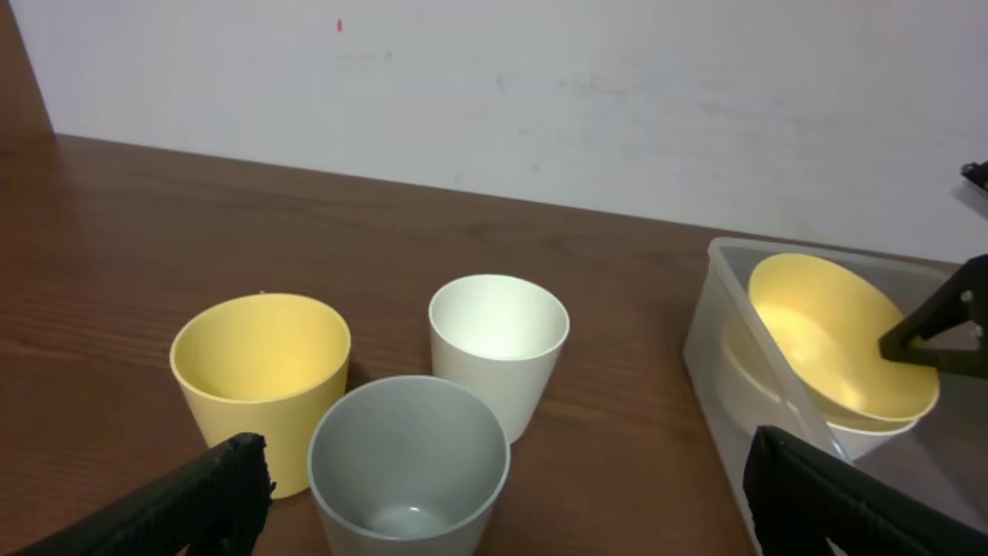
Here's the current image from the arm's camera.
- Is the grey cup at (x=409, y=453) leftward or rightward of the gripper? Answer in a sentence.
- With the gripper as reference, the grey cup at (x=409, y=453) sits to the left.
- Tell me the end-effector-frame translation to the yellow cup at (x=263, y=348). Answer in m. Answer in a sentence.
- Using the gripper's own axes, the move from the fingertips to the yellow cup at (x=263, y=348) is 0.127 m to the left, 0.079 m down and 0.154 m forward.
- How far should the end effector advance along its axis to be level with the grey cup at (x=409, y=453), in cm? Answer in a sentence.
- The approach depth from the fingertips to the grey cup at (x=409, y=453) is about 10.9 cm.
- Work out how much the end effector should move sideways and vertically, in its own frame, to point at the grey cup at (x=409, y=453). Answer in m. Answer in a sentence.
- The alignment correction needed for the grey cup at (x=409, y=453) in the gripper's own frame is 0.043 m to the left and 0.110 m down.
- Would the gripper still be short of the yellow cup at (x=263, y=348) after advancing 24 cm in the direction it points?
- No
